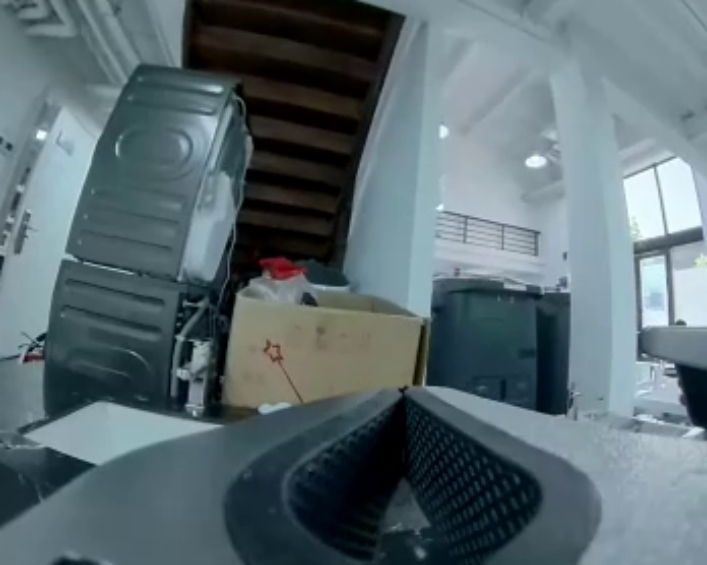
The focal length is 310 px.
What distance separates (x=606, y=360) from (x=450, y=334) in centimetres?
71.1

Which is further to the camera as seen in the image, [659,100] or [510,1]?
[659,100]

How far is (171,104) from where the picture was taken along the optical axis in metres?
1.071

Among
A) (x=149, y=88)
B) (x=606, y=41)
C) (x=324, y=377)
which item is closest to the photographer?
(x=324, y=377)

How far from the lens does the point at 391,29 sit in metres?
1.441

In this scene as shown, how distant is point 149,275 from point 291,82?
5.148 ft

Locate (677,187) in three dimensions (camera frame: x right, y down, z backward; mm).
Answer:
(5645, -1464, -3423)

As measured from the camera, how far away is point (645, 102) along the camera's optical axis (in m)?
1.339

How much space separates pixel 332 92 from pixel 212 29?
0.906 metres

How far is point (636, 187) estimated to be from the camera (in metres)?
4.049

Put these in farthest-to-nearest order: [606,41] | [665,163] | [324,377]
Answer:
[665,163] → [606,41] → [324,377]

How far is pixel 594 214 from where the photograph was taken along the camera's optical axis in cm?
116.0

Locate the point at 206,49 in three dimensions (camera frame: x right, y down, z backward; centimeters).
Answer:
(-101.6, -143.9, -158.9)

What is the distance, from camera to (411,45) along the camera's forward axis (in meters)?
1.566

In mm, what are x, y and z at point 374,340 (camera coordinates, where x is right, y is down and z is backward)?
(57, 162, -863)

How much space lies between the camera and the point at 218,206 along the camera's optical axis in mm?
1250

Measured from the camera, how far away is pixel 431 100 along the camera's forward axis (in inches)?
48.62

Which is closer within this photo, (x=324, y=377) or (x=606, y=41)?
(x=324, y=377)

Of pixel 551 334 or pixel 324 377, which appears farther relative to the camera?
pixel 551 334

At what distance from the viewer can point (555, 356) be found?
1491 millimetres

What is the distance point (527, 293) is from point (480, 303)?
0.831ft

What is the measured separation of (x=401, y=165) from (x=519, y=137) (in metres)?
3.540

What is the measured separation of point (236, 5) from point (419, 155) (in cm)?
147.1
